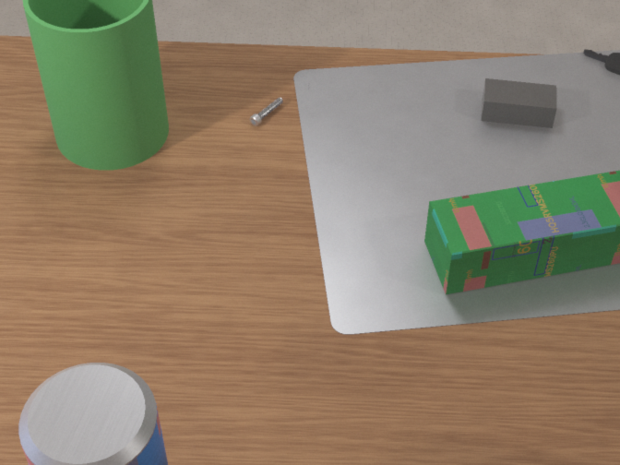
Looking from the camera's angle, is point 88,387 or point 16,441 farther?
point 16,441

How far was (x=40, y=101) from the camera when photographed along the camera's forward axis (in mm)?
738

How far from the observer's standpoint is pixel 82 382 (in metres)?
0.422

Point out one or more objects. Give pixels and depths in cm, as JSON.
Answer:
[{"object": "bolt", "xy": [265, 112], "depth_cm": 72.3}, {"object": "box", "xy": [575, 224], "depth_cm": 61.0}, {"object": "block", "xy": [518, 102], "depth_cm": 71.1}, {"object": "key", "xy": [614, 62], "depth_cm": 76.4}]

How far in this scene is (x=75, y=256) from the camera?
0.643 m

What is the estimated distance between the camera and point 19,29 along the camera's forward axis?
5.971 feet

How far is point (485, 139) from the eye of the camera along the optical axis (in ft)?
2.339

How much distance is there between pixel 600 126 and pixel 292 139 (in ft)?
0.698

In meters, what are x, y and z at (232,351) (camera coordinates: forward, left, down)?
(0.595, 0.043, 0.067)

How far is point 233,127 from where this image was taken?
72.1 centimetres

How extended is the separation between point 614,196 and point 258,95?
0.259 metres

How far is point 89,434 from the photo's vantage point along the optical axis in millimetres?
406

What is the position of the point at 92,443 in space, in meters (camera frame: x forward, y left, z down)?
(0.403, 0.082, 0.080)

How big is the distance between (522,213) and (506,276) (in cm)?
3.9

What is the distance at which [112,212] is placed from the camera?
2.190ft

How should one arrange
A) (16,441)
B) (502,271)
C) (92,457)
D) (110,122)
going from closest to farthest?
(92,457) → (16,441) → (502,271) → (110,122)

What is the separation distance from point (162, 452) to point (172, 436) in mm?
128
